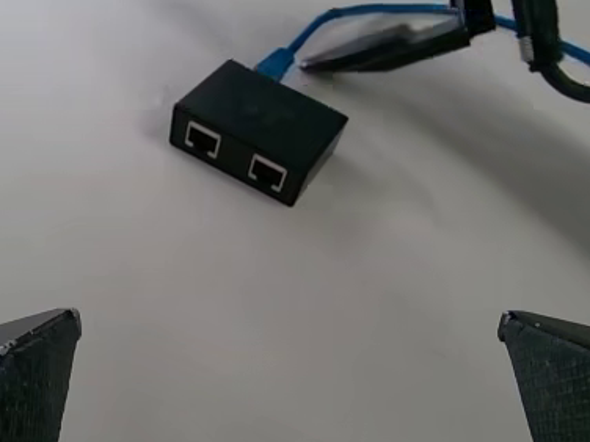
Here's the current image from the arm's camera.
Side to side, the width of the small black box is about 2.2 inches.
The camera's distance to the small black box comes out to 8.6 inches.
